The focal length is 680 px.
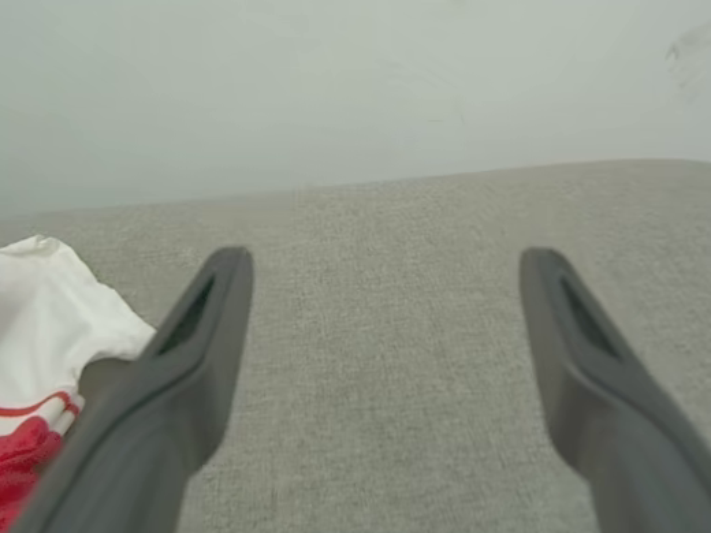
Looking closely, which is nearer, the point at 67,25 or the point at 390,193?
the point at 390,193

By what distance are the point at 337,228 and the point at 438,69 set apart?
0.844ft

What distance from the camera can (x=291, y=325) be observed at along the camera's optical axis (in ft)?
0.958

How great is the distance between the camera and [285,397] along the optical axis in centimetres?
25.6

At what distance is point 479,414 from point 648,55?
1.515 feet

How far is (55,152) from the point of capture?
563mm

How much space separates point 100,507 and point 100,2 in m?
0.521

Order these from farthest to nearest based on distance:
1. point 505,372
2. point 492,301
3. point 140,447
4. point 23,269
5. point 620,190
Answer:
1. point 620,190
2. point 23,269
3. point 492,301
4. point 505,372
5. point 140,447

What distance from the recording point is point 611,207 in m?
0.379

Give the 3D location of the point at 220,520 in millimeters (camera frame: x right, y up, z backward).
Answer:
(-42, -79, -213)

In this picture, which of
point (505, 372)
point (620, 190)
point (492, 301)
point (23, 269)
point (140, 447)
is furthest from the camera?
point (620, 190)

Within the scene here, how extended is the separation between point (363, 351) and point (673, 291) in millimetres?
149

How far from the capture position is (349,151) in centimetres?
59.3

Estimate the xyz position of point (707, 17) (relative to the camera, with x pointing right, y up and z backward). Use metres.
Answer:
(0.309, 0.219, -0.560)

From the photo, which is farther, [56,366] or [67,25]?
[67,25]

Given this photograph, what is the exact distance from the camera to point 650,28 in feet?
1.837

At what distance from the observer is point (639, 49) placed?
57.0 centimetres

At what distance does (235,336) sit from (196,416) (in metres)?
0.015

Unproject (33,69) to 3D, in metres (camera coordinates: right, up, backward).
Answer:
(-0.256, 0.157, -0.525)

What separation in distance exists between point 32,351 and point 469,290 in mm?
192

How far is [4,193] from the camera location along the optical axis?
57.7 cm

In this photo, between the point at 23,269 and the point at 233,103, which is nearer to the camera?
the point at 23,269

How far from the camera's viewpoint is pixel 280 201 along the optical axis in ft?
1.342
